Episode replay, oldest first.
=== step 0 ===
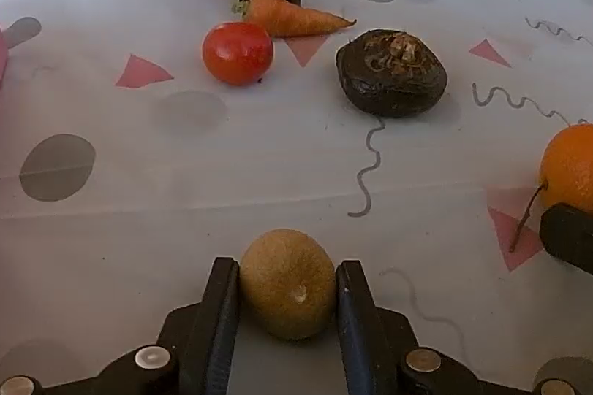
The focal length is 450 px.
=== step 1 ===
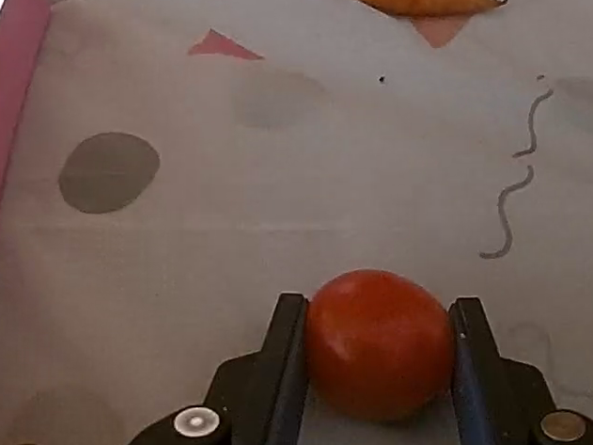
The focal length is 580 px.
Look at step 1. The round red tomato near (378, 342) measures 2.8 cm across.
